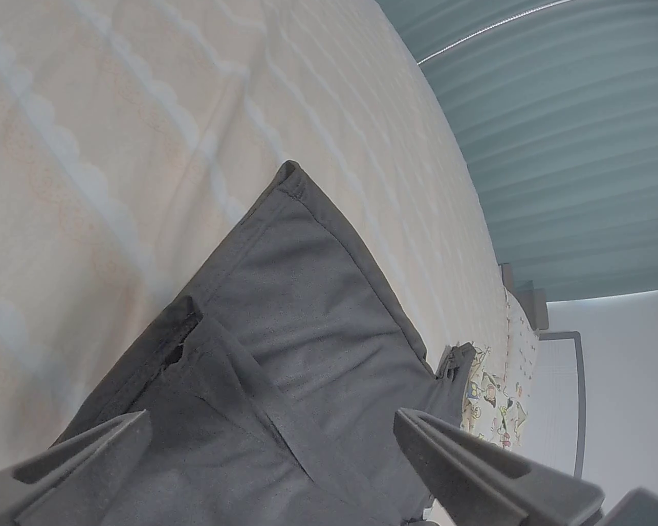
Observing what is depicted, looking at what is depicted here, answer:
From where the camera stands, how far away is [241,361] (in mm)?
145

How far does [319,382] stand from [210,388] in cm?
9.1

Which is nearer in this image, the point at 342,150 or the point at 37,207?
the point at 37,207

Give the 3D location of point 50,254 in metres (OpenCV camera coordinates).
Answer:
(-0.128, -0.007, 0.082)

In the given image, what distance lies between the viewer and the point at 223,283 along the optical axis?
0.149 m

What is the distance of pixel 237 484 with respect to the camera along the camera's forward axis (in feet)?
0.400

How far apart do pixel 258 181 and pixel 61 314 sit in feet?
0.513

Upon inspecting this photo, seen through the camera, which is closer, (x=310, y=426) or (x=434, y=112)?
(x=310, y=426)

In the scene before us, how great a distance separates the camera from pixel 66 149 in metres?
0.093

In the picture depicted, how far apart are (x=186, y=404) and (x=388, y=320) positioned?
224 millimetres

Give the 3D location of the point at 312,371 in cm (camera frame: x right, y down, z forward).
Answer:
(-1.0, 8.1, 19.0)

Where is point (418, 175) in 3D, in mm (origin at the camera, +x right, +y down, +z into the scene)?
(170, -162, 489)

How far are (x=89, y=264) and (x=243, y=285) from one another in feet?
0.293

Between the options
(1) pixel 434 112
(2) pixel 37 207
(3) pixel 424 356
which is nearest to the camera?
(2) pixel 37 207

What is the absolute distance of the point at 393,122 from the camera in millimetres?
456

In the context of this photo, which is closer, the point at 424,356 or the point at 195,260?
the point at 195,260

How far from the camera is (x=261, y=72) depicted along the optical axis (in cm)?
22.0

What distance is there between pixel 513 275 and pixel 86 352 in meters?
2.142

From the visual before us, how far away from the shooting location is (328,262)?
22.4 cm

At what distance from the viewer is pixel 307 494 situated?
0.159m

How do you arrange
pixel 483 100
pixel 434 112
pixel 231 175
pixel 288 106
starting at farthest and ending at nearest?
pixel 483 100, pixel 434 112, pixel 288 106, pixel 231 175

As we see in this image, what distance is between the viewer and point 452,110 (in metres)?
1.294

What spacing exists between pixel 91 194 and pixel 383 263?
0.939 feet
